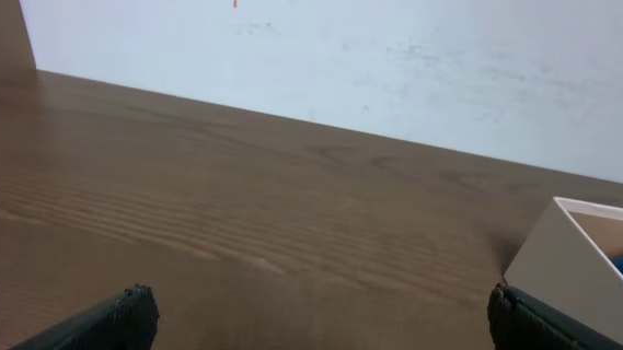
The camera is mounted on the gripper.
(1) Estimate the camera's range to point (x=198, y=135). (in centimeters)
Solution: 51.2 cm from the camera.
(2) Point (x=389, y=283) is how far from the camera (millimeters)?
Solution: Close to 325 mm.
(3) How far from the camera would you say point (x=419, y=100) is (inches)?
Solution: Its depth is about 22.1 in.
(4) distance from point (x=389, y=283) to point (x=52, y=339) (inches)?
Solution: About 11.6 in apart.
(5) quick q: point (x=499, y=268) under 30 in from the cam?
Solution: Yes.
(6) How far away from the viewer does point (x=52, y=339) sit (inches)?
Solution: Close to 2.6 in.
